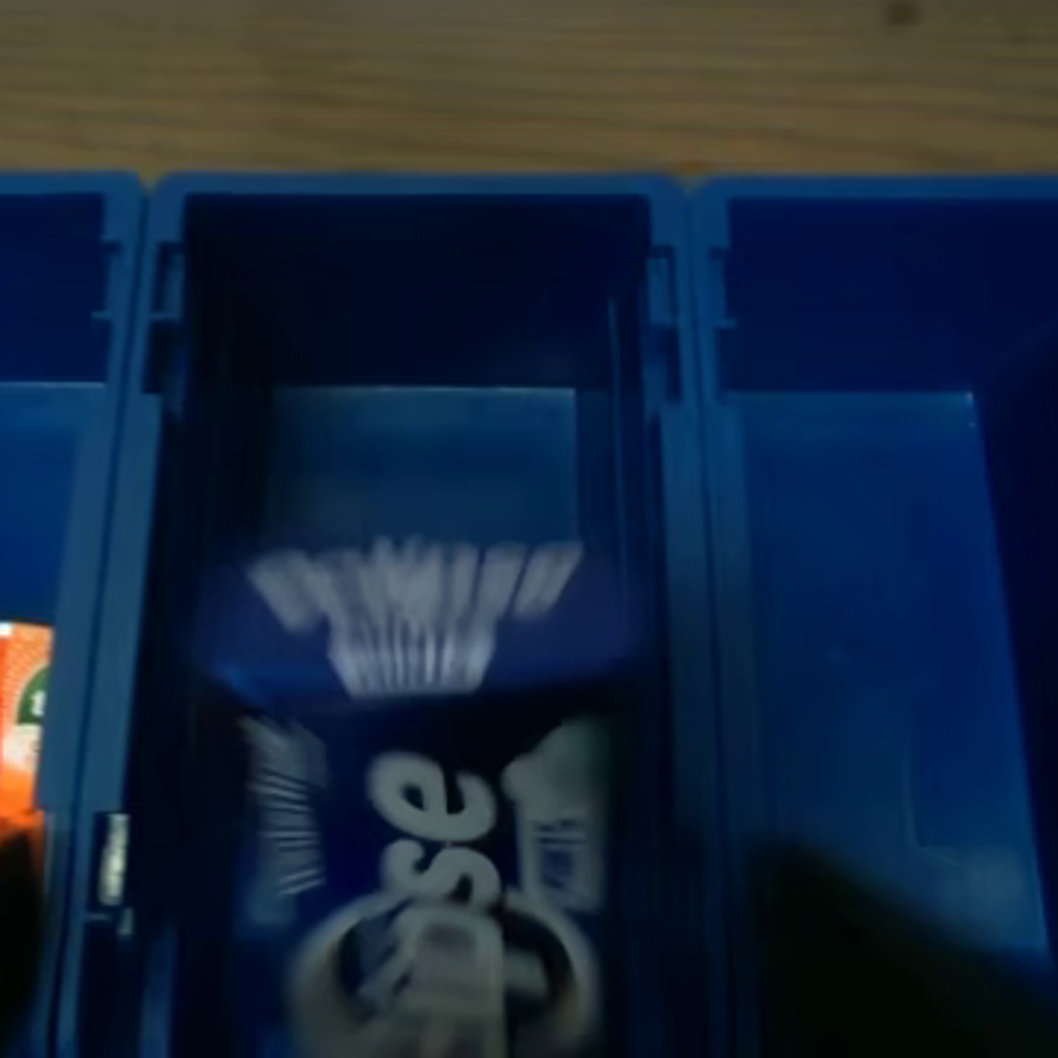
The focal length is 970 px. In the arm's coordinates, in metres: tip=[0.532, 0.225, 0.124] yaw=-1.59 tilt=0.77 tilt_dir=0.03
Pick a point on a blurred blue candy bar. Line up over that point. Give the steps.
Blurred blue candy bar: pixel (421, 853)
Spot straight below the gripper: (438, 822)
Gap right in the picture: about -0.003 m
Gap up in the picture: about -0.006 m
Picture right, in the arm's axes = (cos(yaw), sin(yaw)) = (cos(-1.59), sin(-1.59)) = (-0.019, -1.000)
Picture up, in the arm's axes = (-sin(yaw), cos(yaw)) = (1.000, -0.019)
Move = gap right * picture right + gap up * picture up = -0.003 * (-0.019, -1.000) + (-0.006) * (1.000, -0.019) = (-0.006, 0.003) m
Goal = tip + move = (0.532, 0.225) + (-0.006, 0.003) = (0.526, 0.228) m
Distance to move = sqrt((-0.006)^2 + 0.003^2) = 0.007 m
Lined up before moving (within 0.02 m)? 0.007 < 0.02, so yes
